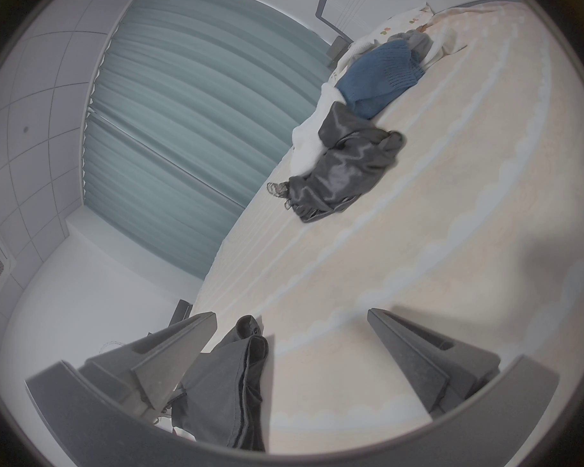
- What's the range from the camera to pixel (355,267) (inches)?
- About 5.7 inches.
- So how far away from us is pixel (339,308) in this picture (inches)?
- 5.3 inches.
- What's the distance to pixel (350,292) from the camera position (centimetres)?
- 13.5 centimetres from the camera.
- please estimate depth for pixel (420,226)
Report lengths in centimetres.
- I'd say 10.8 centimetres.
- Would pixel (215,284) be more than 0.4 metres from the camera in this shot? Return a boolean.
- True
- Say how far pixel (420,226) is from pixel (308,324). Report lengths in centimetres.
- Straight line: 13.4 centimetres.
